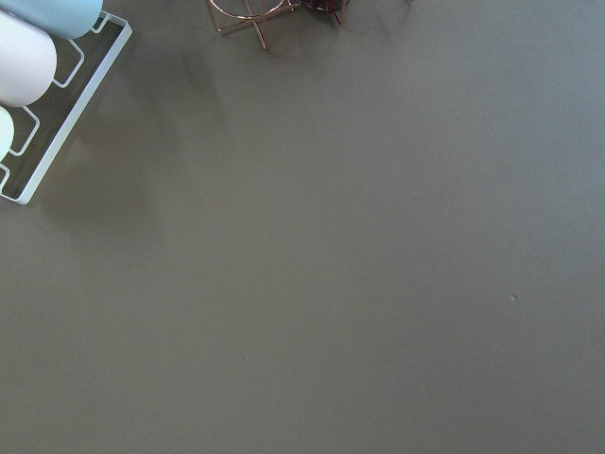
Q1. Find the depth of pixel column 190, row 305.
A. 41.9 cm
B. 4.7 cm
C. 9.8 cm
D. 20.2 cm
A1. A

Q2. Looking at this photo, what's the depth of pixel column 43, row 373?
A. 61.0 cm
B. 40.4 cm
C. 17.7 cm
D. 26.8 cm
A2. B

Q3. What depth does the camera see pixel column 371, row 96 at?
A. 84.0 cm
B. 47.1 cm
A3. B

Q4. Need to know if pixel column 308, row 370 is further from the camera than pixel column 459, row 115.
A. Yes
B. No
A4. B

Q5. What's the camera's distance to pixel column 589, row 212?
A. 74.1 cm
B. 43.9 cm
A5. B

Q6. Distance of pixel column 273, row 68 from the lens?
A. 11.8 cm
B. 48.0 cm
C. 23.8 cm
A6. B

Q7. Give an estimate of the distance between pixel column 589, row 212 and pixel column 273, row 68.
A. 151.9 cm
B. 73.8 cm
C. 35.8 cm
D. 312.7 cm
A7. C

